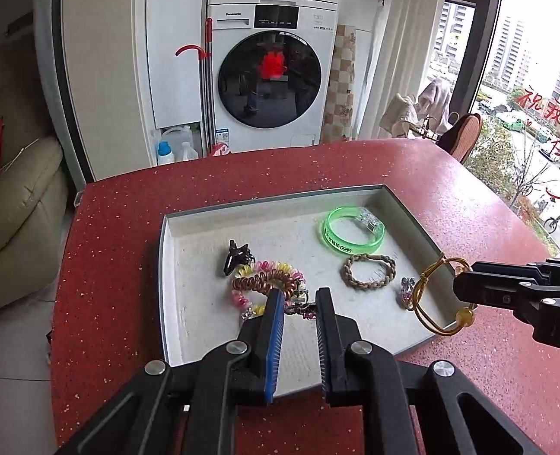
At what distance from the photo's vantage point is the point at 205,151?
1178mm

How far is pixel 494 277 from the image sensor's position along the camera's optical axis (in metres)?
0.11

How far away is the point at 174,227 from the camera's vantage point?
29.5cm

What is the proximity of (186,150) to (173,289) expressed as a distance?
1021 mm

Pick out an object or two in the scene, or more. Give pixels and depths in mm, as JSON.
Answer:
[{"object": "gold bead", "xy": [440, 300], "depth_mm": 253}]

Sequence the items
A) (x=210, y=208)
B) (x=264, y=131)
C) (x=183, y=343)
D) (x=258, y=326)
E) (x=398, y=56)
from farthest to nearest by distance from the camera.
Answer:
(x=264, y=131) > (x=398, y=56) > (x=210, y=208) > (x=183, y=343) > (x=258, y=326)

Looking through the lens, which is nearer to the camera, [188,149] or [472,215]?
[472,215]

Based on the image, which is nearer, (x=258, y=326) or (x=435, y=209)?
(x=258, y=326)

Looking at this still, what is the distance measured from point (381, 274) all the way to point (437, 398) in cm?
23.6

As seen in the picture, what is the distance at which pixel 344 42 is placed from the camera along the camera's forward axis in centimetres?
110.5

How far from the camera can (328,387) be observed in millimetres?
68

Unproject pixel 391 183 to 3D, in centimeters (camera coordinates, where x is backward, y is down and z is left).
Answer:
(-41.6, -7.4, -18.7)

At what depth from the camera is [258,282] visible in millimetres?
251

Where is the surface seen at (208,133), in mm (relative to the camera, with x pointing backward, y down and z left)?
(-1097, -413, 322)

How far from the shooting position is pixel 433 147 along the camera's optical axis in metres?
0.54

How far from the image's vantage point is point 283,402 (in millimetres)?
186

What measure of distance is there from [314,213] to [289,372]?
0.20 meters

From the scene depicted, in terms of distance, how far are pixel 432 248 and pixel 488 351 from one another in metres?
0.14
